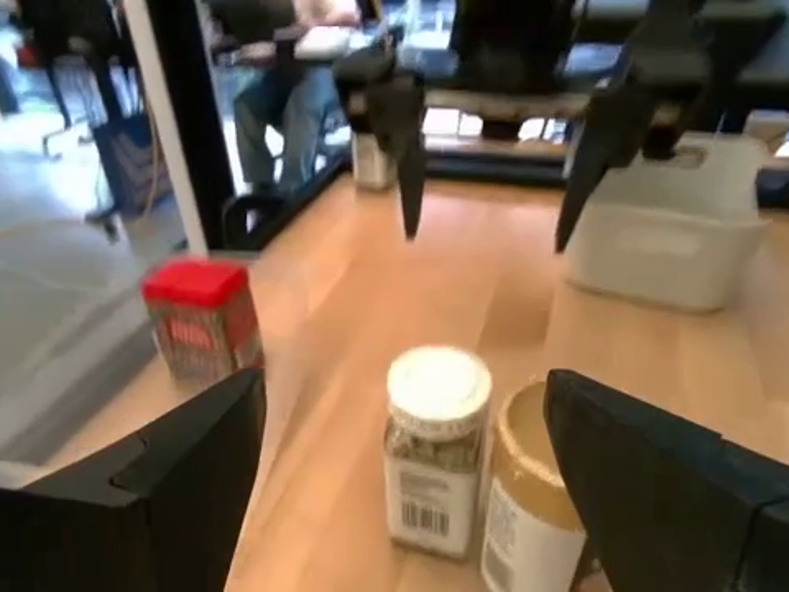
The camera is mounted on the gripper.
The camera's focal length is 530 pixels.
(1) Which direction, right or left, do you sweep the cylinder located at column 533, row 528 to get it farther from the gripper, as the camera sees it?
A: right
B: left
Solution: A
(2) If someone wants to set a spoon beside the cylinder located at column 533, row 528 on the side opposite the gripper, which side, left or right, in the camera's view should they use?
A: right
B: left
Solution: A
